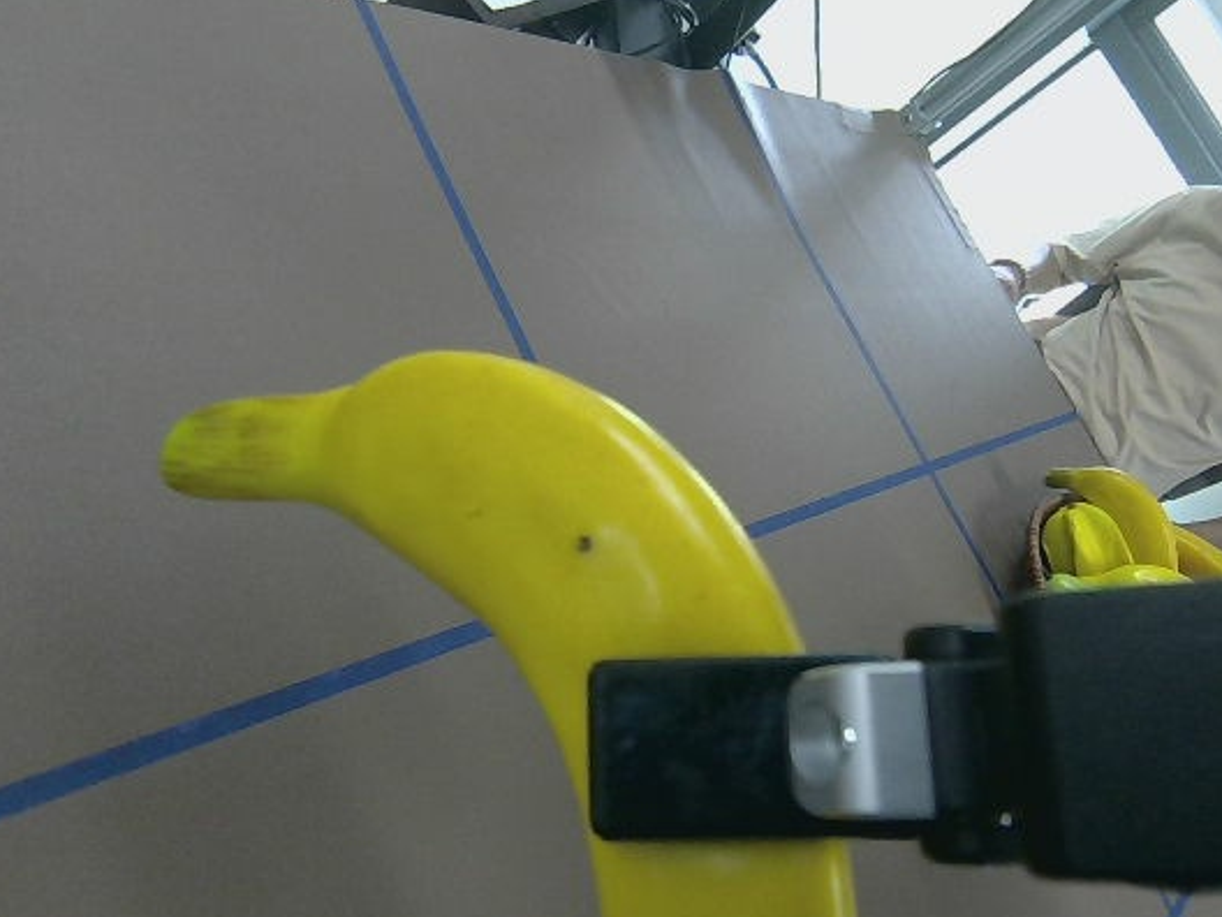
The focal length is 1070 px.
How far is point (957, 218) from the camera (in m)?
1.221
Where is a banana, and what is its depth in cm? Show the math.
Position in the image: (1114, 489)
Opposite edges: (1077, 467), (1177, 557)
Size in the image = sqrt((1177 - 1077)^2 + (557 - 467)^2) = 135 px
True size ≈ 10.9 cm
Depth = focal length * true size / size in the image = 1070 * 10.9 / 135 = 86.4 cm
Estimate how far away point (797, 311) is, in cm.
86.7
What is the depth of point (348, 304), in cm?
54.8
